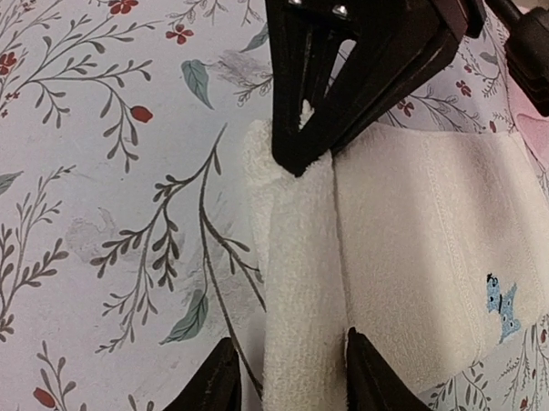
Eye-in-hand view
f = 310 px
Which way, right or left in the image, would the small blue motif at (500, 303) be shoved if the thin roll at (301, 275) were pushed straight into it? right
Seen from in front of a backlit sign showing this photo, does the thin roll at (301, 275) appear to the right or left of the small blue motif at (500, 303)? left
